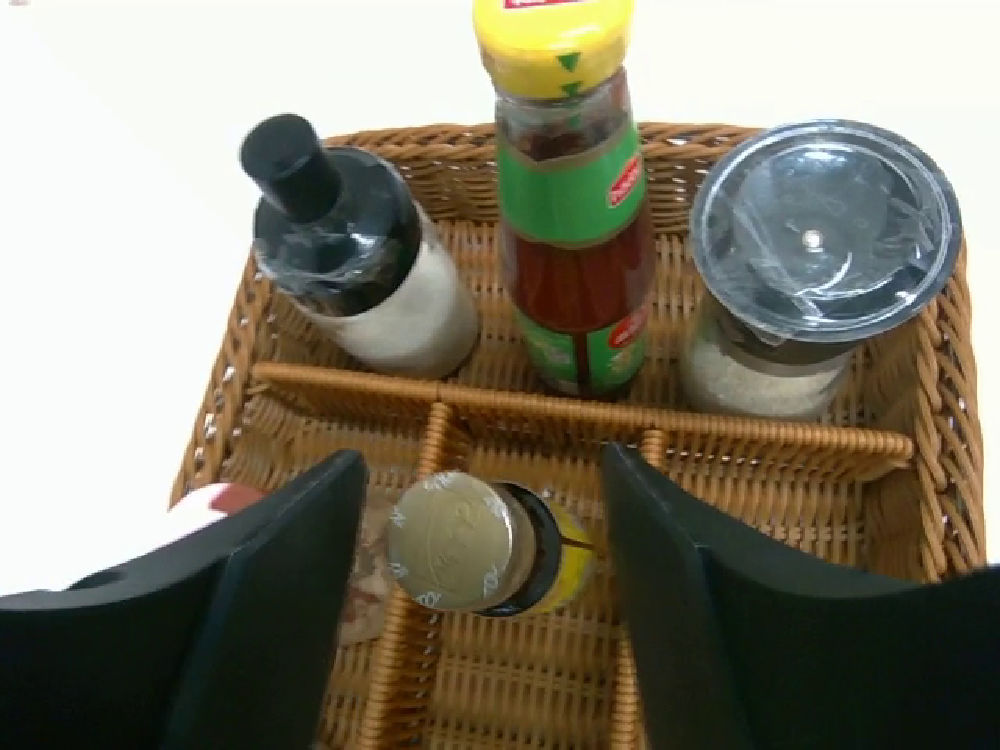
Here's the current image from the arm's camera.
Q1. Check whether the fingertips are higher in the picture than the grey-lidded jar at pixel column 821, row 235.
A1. No.

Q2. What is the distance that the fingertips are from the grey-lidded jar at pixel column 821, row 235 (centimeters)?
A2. Measured at the fingertips, my distance to the grey-lidded jar at pixel column 821, row 235 is 10.0 cm.

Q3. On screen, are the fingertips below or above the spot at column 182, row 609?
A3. In the picture, the fingertips are above the spot at column 182, row 609.

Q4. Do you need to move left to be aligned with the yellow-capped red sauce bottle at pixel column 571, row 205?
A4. No

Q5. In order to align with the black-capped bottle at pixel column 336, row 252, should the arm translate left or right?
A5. The side of the gripper that the black-capped bottle at pixel column 336, row 252 is on is the left.

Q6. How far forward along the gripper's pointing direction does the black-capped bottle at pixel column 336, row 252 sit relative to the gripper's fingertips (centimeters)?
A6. The along-axis distance from the fingertips to the black-capped bottle at pixel column 336, row 252 works out to 8.2 cm.

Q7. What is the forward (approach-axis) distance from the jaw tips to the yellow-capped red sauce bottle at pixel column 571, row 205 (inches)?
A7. The forward offset of the yellow-capped red sauce bottle at pixel column 571, row 205 from the gripper's fingertips along the gripper's pointing direction is 2.0 in.

